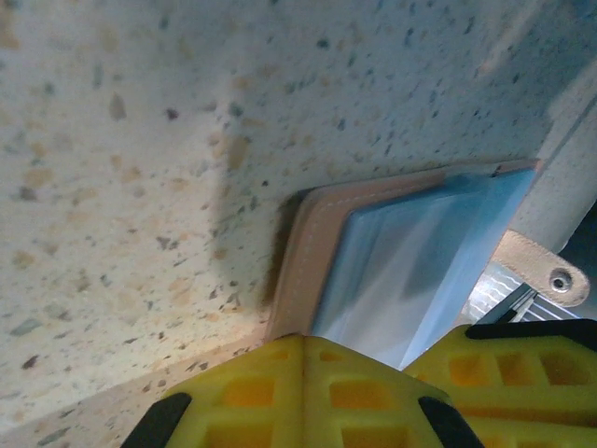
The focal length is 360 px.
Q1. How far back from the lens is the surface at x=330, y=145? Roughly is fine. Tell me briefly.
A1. The depth is 7 cm.

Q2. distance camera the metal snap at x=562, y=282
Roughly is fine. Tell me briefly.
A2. Somewhere near 18 cm.

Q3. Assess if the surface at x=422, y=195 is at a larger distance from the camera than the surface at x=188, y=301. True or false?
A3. true

